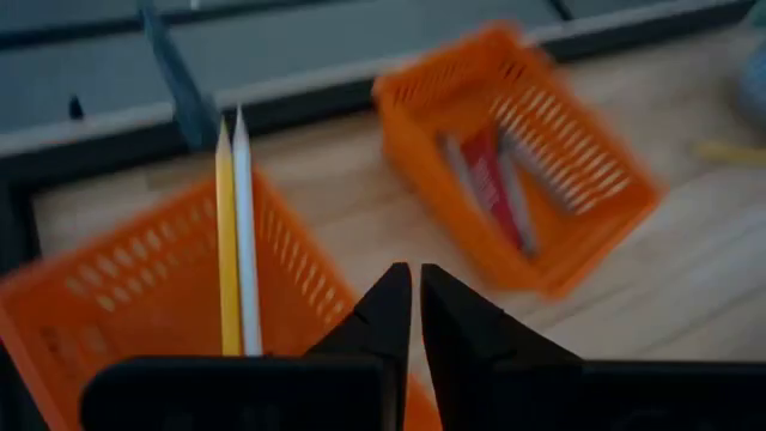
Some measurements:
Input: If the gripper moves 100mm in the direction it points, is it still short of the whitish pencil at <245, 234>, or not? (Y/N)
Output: N.
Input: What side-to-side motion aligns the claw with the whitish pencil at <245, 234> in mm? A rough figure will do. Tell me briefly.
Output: 73mm to the left, roughly.
